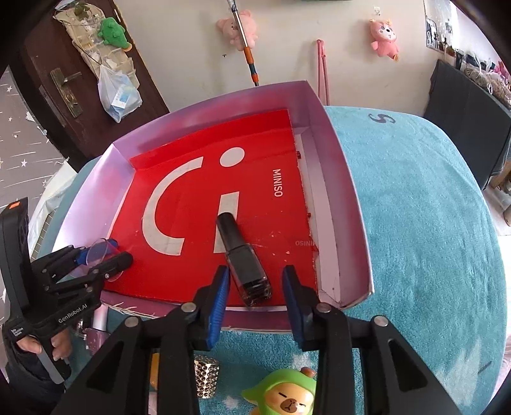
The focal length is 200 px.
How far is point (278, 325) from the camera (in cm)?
11.3
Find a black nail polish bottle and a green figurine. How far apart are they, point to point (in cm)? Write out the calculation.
Black nail polish bottle: pixel (247, 271), depth ≈ 11.9 cm
Green figurine: pixel (284, 383), depth ≈ 8.0 cm
Difference in the image plane ≈ 6.3 cm
Depth difference = 11.9 - 8.0 = 3.9 cm
Straight-line distance = sqrt(difference in the image plane^2 + depth difference^2) = sqrt(6.3^2 + 3.9^2) = 7.4 cm
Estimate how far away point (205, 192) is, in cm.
20.7
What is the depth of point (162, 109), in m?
1.08
